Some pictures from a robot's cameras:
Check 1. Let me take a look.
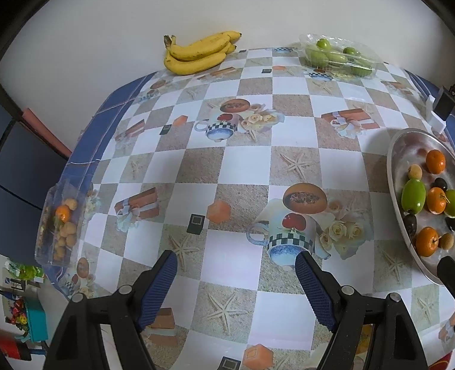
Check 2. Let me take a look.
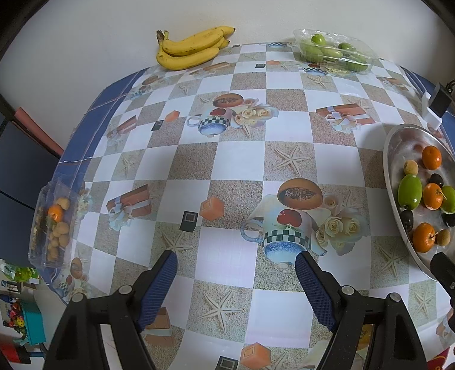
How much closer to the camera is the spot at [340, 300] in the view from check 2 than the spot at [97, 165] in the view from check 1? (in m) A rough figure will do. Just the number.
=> 0.30
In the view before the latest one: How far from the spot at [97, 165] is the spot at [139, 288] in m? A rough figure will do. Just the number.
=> 0.41
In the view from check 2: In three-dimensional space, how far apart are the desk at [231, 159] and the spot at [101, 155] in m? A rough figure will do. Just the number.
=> 0.30
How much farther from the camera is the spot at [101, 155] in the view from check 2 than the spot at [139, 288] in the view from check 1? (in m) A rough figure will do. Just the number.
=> 0.27
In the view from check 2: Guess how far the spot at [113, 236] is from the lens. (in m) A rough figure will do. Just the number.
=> 0.24
